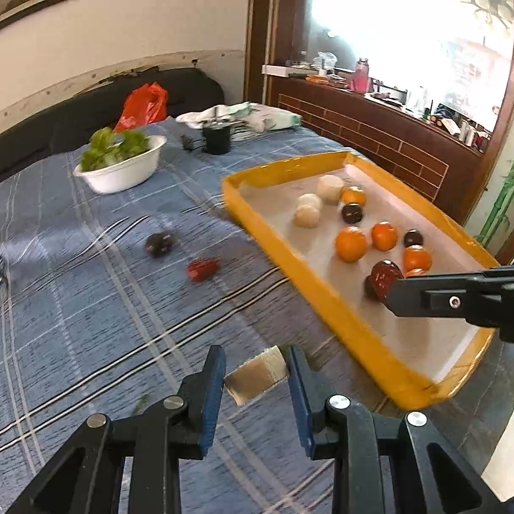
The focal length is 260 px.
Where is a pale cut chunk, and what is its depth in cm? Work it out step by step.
Pixel: (255, 376)
Opposite edges: (229, 394), (283, 357)
Size in the image = √((283 − 229)² + (394 − 357)²) = 65 px
True size ≈ 2.9 cm
Depth = focal length × true size ÷ size in the image = 260 × 2.9 ÷ 65 = 11.6 cm
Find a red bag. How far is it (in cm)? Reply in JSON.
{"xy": [141, 106], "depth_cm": 81.5}
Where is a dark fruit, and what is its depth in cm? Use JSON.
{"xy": [160, 244], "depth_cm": 25.3}
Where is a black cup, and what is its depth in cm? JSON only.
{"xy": [216, 138], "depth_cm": 41.4}
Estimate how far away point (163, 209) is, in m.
0.315
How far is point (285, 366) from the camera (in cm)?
11.0
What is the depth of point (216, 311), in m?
0.225
